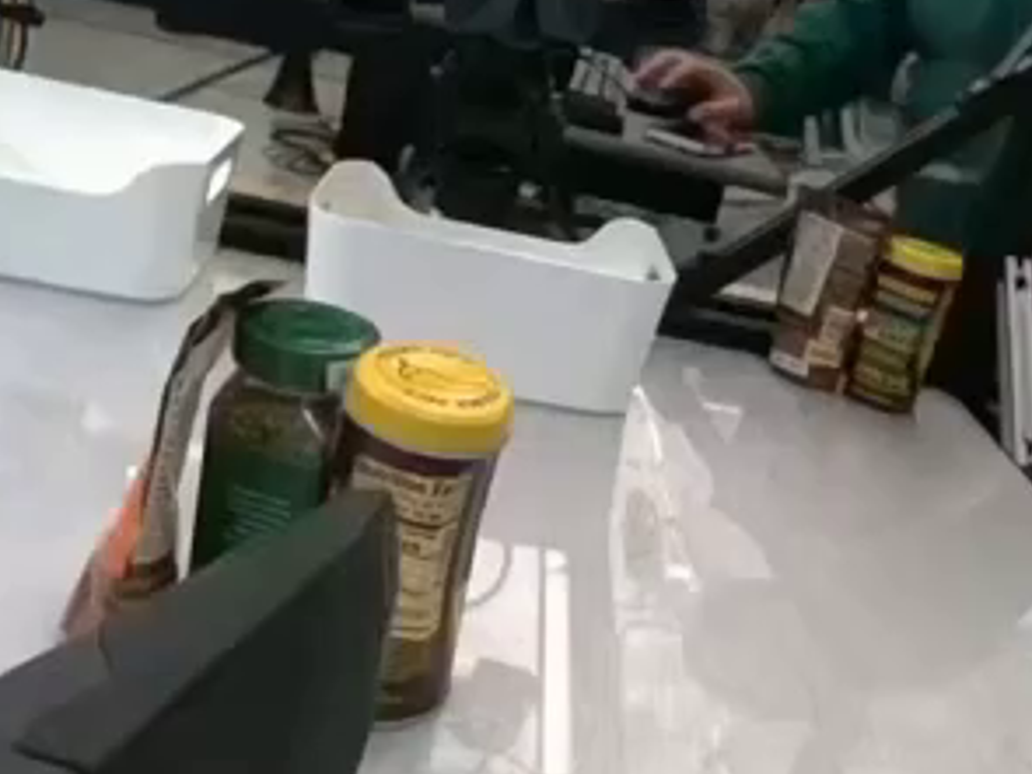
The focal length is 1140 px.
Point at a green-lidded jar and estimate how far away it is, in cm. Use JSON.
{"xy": [302, 341], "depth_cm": 34.2}
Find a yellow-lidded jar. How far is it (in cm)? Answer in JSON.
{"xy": [428, 397], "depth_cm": 31.8}
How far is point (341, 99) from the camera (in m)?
1.11
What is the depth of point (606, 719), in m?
0.37
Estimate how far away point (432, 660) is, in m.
0.35
